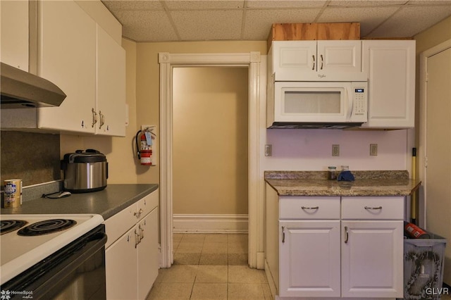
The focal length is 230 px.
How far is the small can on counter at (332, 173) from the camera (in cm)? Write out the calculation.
Edges: (332, 166), (332, 180)
Physical span ≈ 13.8 cm
Apparent span = 180 − 166 = 14 px
Distance from the camera = focal length × physical span / apparent span = 230 × 13.8 / 14 = 226.7 cm
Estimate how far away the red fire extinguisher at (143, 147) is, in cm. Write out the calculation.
Edges: (144, 129), (144, 165)
Physical span ≈ 36.2 cm
Apparent span = 165 − 129 = 36 px
Distance from the camera = focal length × physical span / apparent span = 230 × 36.2 / 36 = 231.3 cm
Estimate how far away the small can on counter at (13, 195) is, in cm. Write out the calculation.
Edges: (12, 179), (12, 208)
Physical span ≈ 16.5 cm
Apparent span = 208 − 179 = 29 px
Distance from the camera = focal length × physical span / apparent span = 230 × 16.5 / 29 = 130.9 cm
